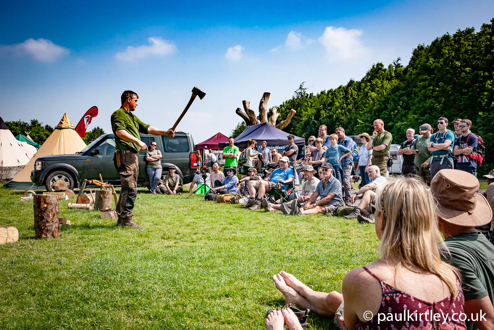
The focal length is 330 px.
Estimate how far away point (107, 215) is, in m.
6.852
